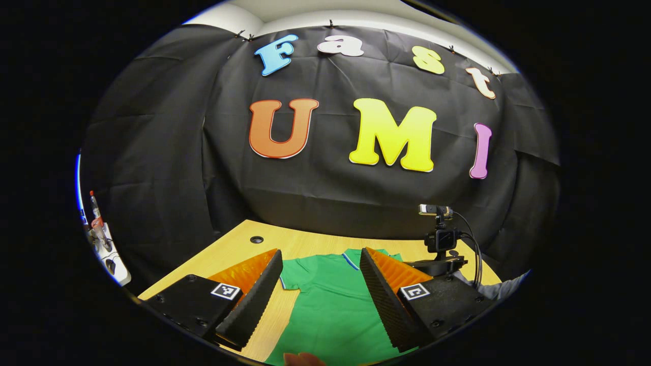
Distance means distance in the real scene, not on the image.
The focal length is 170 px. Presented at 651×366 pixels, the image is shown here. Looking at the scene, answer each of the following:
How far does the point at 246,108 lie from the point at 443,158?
34.09 inches

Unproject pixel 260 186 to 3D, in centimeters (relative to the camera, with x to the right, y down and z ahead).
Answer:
(-26.3, 0.2, 63.5)

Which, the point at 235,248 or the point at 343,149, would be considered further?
the point at 343,149

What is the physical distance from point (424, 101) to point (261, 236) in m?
0.896

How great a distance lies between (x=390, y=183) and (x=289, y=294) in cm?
52.4

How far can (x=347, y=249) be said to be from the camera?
536 millimetres

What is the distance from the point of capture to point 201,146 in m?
0.583

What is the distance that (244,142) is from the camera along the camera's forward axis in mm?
614

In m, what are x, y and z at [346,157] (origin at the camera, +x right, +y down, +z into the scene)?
(0.081, -0.121, 0.581)

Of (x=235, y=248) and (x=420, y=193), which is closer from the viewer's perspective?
(x=235, y=248)

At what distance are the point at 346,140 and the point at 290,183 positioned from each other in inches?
11.23

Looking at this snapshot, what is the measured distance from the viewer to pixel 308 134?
1.933ft

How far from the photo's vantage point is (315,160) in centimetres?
59.8

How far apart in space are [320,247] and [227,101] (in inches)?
32.24

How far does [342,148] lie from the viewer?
1.895ft

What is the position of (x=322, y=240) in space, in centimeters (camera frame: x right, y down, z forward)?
(-0.4, 23.3, 58.3)

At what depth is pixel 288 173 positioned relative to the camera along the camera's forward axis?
61.4 cm

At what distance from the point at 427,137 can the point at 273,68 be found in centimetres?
78.0

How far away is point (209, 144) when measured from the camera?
588 mm

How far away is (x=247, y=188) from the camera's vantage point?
2.102ft

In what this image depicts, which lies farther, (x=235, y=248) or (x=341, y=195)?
(x=341, y=195)
